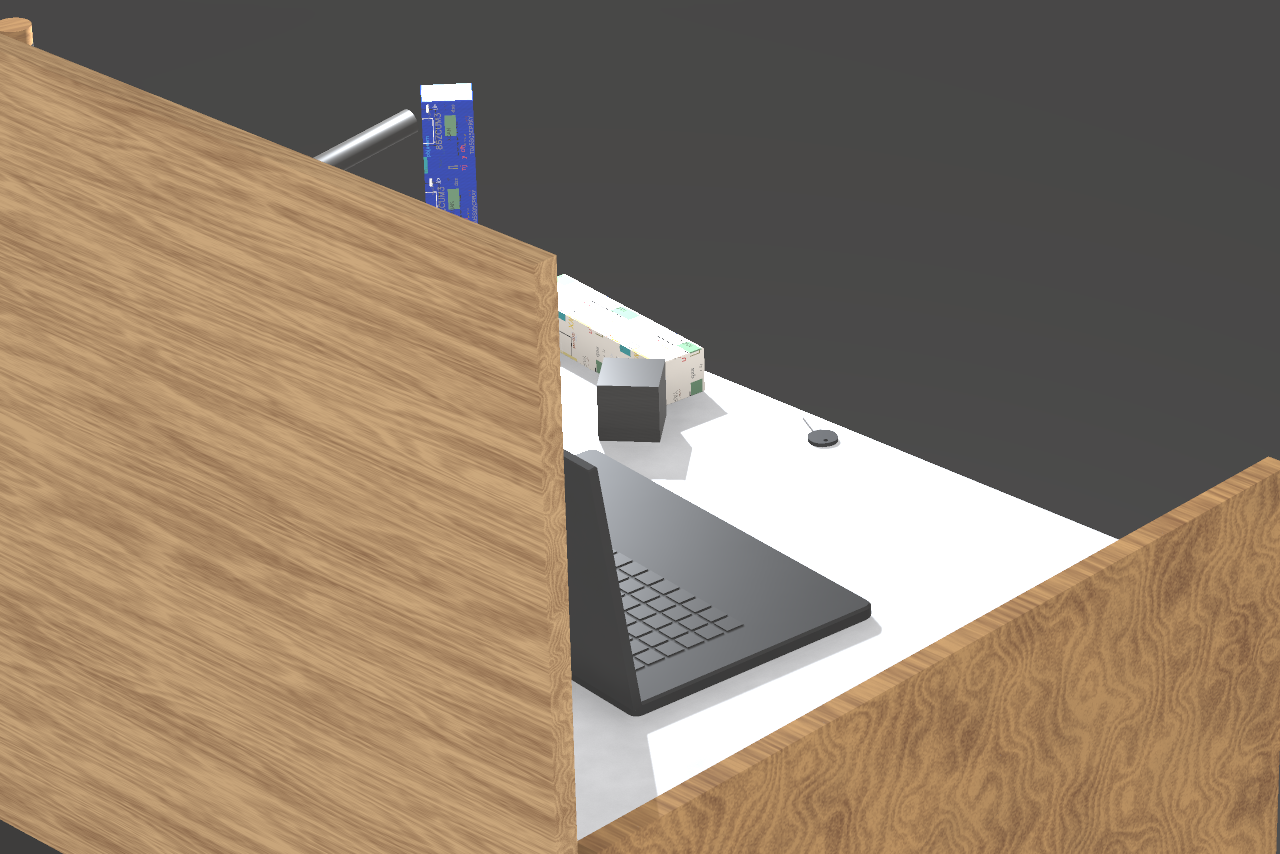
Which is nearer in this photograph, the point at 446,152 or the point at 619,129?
the point at 446,152

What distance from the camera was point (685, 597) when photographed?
4.02 metres

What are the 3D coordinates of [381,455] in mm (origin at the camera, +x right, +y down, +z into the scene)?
(-168, 19, 3455)

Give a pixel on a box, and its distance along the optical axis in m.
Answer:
(624, 337), 4.354 m

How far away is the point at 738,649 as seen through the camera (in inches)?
155.31

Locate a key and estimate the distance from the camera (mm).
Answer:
(819, 434), 4270 mm

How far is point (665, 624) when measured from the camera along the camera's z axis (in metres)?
3.98

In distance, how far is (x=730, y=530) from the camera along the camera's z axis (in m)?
4.11

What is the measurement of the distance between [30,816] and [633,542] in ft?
1.71

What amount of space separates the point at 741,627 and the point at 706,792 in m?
0.42

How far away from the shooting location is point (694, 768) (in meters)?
3.82

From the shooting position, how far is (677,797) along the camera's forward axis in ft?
11.69

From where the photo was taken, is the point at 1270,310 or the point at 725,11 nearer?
the point at 1270,310

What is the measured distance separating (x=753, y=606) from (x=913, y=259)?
234.1cm

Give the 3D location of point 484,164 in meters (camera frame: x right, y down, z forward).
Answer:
(-0.193, -0.325, 6.582)

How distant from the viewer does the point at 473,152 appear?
4454 mm

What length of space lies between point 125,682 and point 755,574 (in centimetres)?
54.0

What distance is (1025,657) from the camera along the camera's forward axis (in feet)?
12.45

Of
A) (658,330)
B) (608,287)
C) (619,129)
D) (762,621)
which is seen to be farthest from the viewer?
(619,129)
